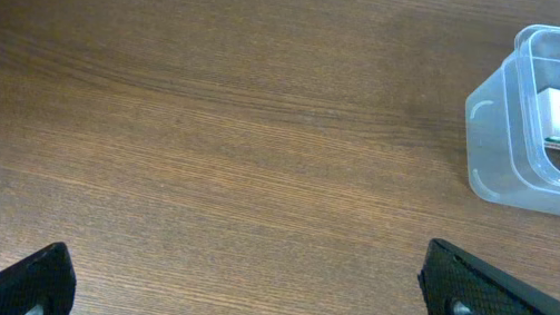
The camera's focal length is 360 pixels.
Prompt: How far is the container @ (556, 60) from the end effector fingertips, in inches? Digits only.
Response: 13.9

